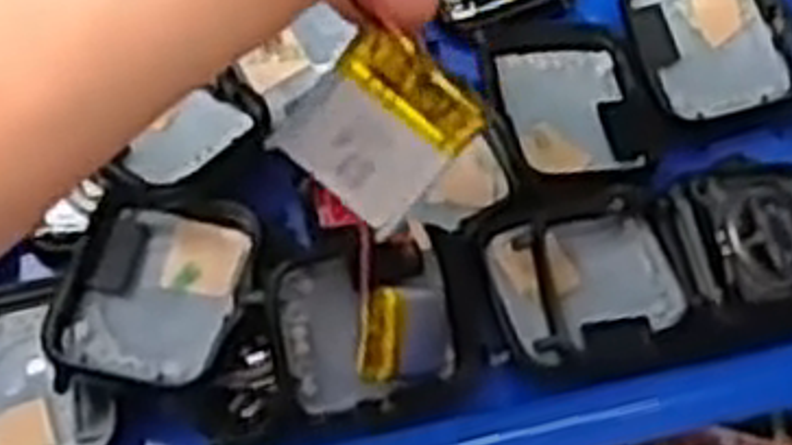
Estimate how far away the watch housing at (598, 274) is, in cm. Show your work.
Edges: (487, 284), (685, 285)
True size ~ 4.2 cm
Size in pixels = sqrt((685 - 487)**2 + (285 - 284)**2) = 198 px
Focal length ~ 1520 px
Distance from the camera = focal length * true size / size in pixels = 1520 * 4.2 / 198 = 32.2 cm
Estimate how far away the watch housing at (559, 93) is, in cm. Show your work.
Edges: (492, 102), (649, 103)
True size ~ 3.5 cm
Size in pixels = sqrt((649 - 492)**2 + (103 - 102)**2) = 157 px
Distance from the camera = focal length * true size / size in pixels = 1520 * 3.5 / 157 = 33.9 cm
